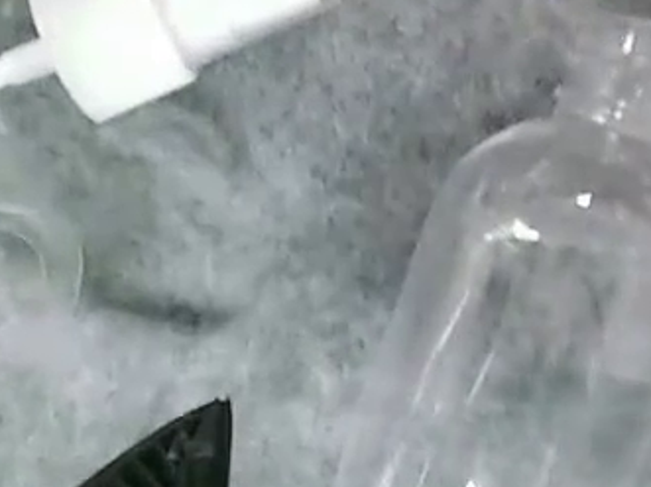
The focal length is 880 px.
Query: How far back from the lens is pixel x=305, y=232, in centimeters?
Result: 15.2 centimeters
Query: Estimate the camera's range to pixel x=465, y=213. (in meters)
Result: 0.148 meters
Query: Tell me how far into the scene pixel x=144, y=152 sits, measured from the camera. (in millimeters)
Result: 151 millimeters
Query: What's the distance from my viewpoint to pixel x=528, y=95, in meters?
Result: 0.144 meters
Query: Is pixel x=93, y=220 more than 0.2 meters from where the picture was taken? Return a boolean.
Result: false
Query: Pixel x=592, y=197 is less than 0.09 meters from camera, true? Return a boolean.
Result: false
